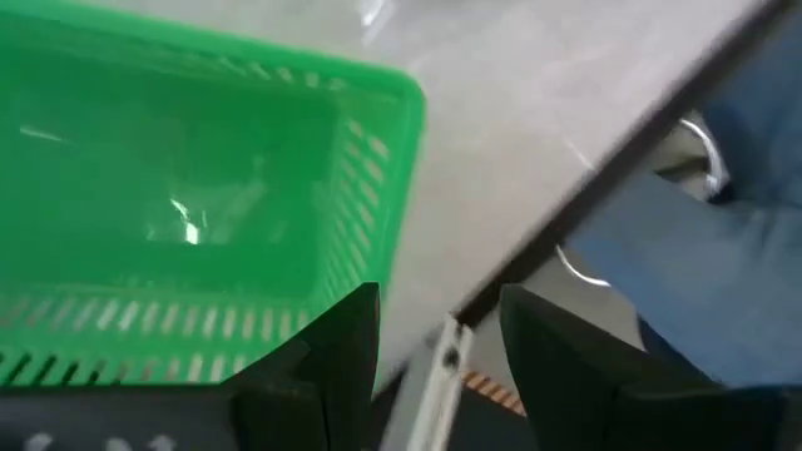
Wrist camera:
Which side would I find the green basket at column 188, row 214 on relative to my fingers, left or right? Left for the green basket at column 188, row 214.
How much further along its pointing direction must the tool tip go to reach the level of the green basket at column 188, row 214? That'd be 4.5 centimeters.
